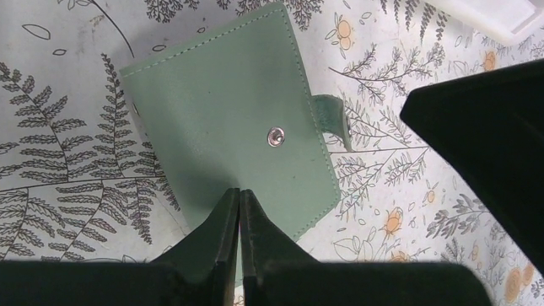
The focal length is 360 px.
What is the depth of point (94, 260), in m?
0.14
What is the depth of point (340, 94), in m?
0.21
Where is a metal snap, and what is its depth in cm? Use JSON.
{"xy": [274, 138], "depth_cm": 15.9}
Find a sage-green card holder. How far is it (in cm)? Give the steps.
Position in the image: (234, 120)
Endpoints: (165, 174), (332, 97)
Size in the image = sqrt((332 - 165)**2 + (174 - 97)**2) = 184 px
Real size ~ 8.1 cm
Distance from the camera = focal length * real size / size in the image = 360 * 8.1 / 184 = 15.8 cm
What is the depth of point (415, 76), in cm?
24.8
